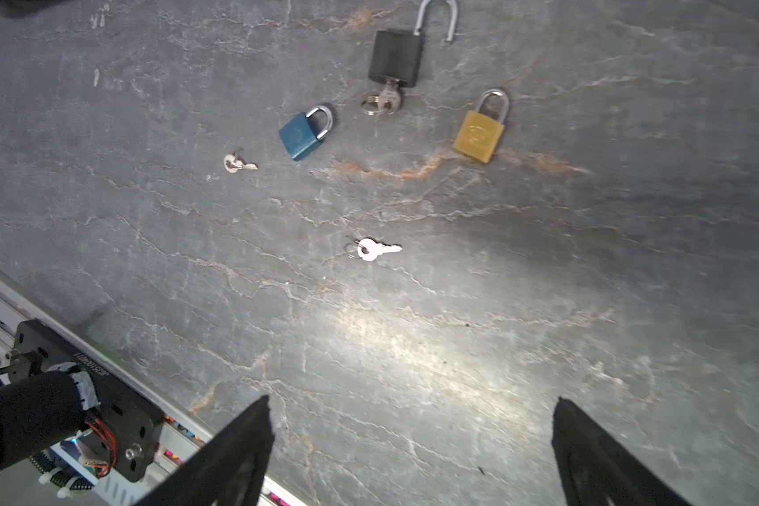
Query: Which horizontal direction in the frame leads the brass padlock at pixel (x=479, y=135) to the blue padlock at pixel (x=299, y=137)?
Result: left
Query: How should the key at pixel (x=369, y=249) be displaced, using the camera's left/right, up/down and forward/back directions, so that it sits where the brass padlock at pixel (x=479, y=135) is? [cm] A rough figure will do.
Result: 7 right, 7 up, 3 back
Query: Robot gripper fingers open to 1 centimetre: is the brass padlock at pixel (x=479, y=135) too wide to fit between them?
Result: Yes
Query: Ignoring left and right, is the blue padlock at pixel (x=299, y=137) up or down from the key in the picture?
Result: up
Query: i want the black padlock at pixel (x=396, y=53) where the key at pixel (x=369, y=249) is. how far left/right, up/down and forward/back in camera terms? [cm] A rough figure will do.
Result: 2 left, 12 down, 2 forward
